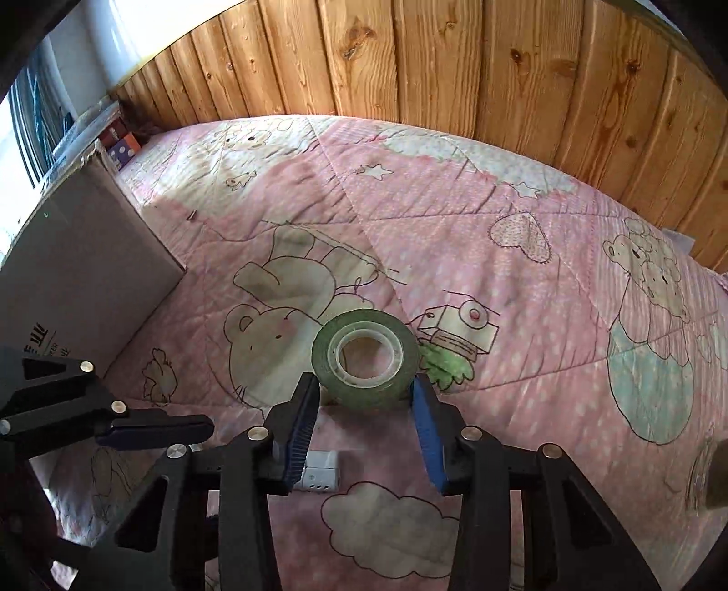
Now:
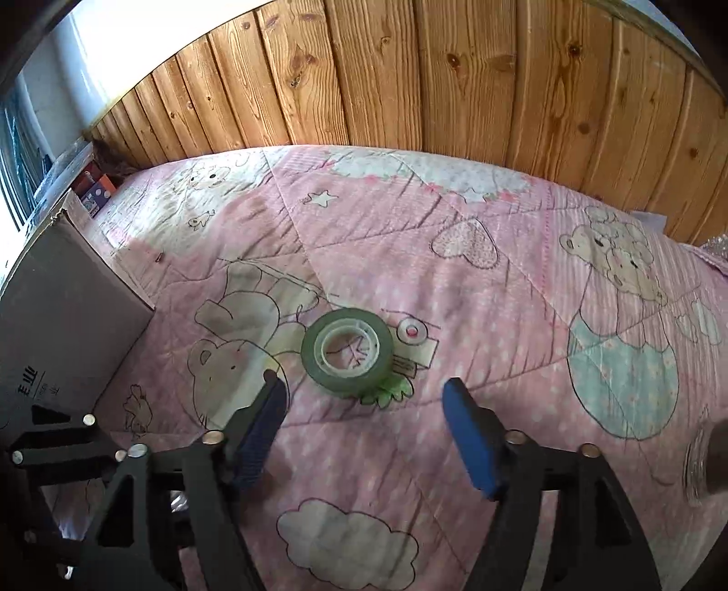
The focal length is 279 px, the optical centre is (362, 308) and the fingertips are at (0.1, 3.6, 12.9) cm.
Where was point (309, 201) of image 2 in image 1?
[362, 172]
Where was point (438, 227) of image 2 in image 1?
[495, 216]
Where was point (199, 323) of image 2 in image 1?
[239, 286]
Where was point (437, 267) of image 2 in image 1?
[497, 255]
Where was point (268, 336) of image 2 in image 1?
[322, 306]
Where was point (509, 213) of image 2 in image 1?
[559, 212]
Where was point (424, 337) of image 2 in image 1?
[485, 322]
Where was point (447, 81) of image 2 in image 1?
[507, 75]
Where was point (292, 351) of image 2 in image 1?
[350, 324]
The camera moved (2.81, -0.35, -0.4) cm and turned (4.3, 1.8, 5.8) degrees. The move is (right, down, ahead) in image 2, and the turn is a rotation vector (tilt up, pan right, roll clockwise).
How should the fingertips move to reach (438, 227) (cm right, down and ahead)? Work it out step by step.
In image 1: (495, 216)
Lens distortion: too large to triangulate
Depth ≈ 18.0 cm
Right of the camera ≈ 5.2 cm
Down from the camera ≈ -5.5 cm
Offset = (right, down, depth) − fingertips = (5.2, -5.5, 18.0) − (0.1, 3.6, 12.9) = (5.1, -9.1, 5.1) cm
Between the fingers? no
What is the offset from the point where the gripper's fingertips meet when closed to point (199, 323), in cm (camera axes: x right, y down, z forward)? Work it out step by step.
In image 1: (239, 286)
Lens distortion: too large to triangulate
Depth ≈ 17.0 cm
Right of the camera ≈ -11.3 cm
Down from the camera ≈ 1.0 cm
Offset = (right, down, depth) − fingertips = (-11.3, 1.0, 17.0) − (0.1, 3.6, 12.9) = (-11.4, -2.6, 4.1) cm
Between the fingers? no
